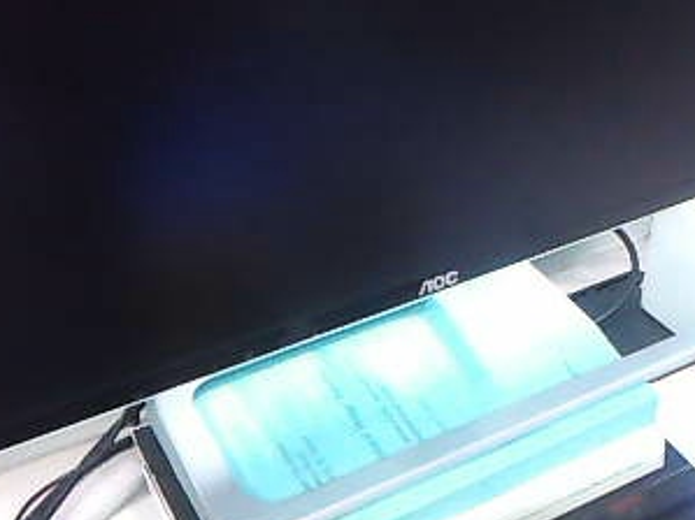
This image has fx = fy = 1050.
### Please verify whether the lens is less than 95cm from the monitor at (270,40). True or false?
true

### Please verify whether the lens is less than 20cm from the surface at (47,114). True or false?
false

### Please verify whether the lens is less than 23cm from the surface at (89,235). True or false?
false

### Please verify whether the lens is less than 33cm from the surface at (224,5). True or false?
false

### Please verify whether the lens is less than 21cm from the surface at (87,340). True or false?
false

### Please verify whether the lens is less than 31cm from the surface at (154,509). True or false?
false

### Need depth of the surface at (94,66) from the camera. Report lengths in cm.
40.9cm.

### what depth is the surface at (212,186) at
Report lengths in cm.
Roughly 46.0cm.

